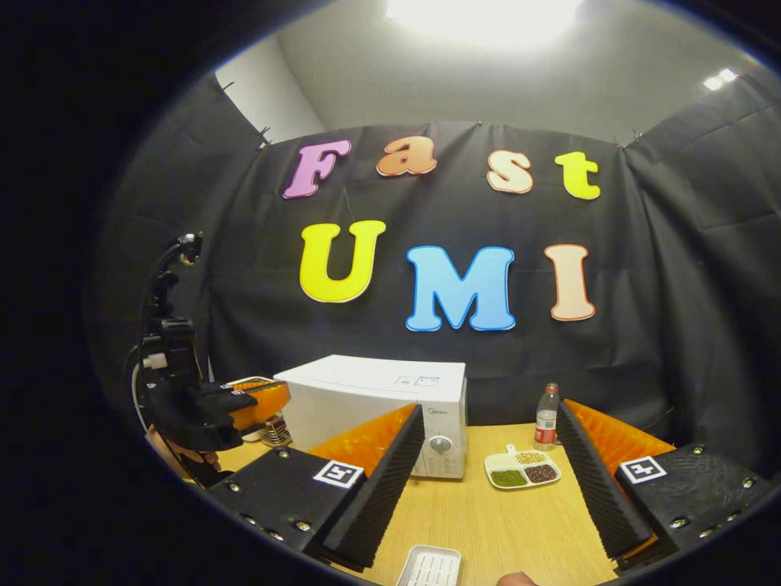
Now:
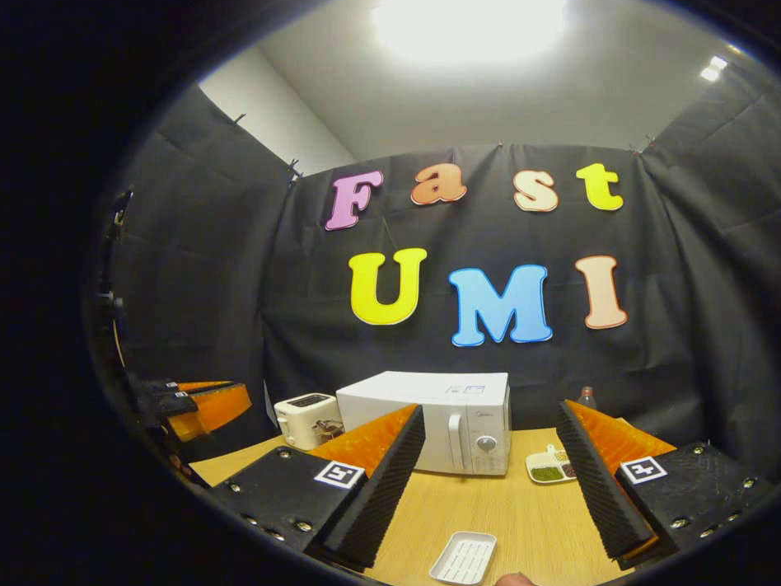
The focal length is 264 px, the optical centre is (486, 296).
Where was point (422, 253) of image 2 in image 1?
[380, 226]
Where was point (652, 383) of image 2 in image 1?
[616, 381]
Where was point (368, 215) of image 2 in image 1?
[329, 184]
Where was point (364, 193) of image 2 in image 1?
[328, 161]
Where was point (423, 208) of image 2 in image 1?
[387, 180]
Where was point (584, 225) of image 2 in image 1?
[557, 212]
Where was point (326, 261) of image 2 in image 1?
[279, 230]
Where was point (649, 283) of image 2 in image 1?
[620, 277]
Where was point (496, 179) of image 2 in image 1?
[470, 156]
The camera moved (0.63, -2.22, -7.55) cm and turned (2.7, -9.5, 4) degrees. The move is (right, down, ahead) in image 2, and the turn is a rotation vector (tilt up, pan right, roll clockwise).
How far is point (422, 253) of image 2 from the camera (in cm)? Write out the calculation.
Same point in image 1: (380, 226)
Lens distortion: too large to triangulate
Estimated depth ~ 92.5 cm
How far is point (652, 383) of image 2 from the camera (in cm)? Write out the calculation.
Same point in image 1: (616, 381)
Lens distortion: too large to triangulate
Estimated depth ~ 77.5 cm
